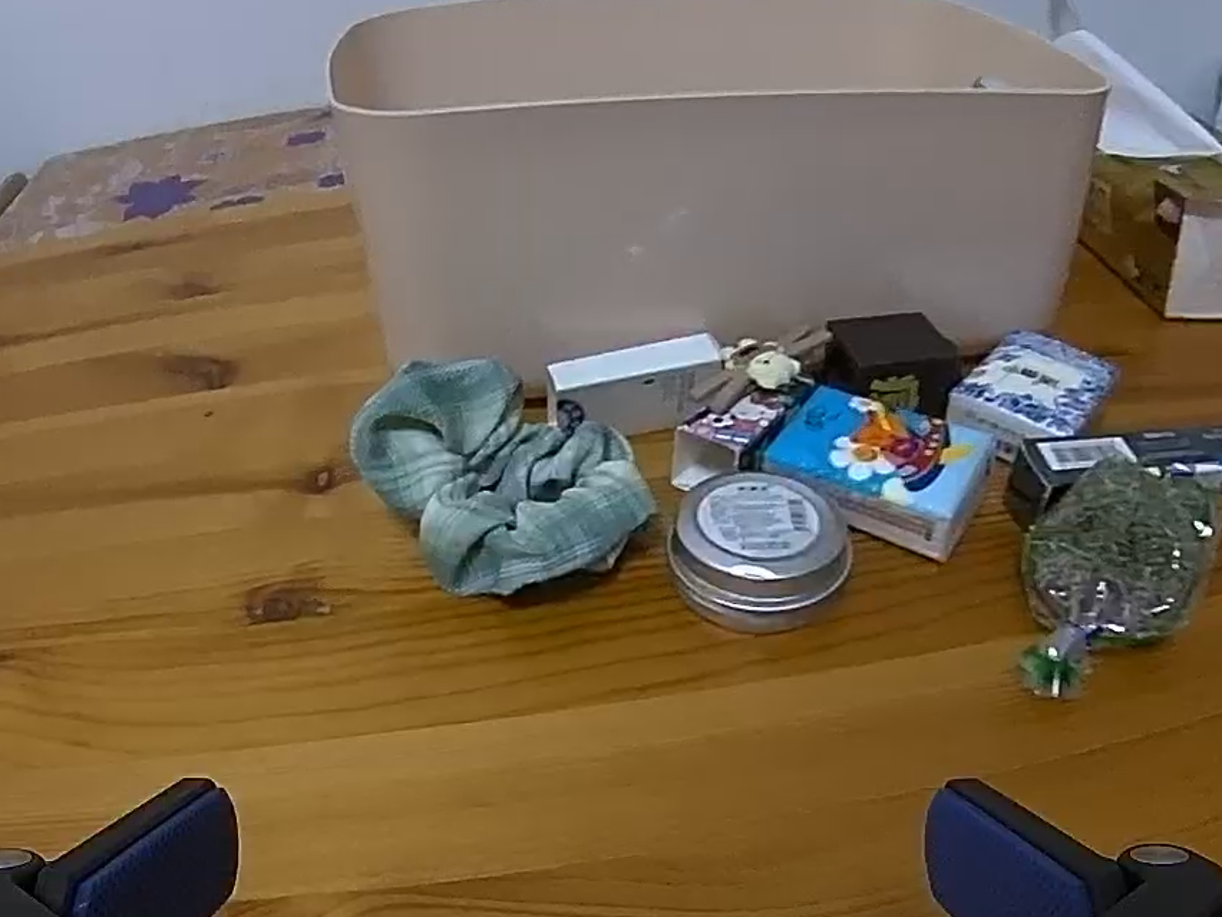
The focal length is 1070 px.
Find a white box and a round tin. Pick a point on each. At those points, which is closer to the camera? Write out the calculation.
White box: at (631, 382), depth: about 35.7 cm
Round tin: at (760, 550), depth: about 29.5 cm
Compare the depths: 29.5 < 35.7
Closer: round tin
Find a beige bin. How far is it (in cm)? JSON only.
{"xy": [717, 184], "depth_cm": 33.4}
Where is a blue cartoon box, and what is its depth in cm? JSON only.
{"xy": [882, 464], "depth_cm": 32.2}
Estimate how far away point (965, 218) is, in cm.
35.6
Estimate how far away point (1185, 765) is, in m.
0.249
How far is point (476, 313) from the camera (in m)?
0.360
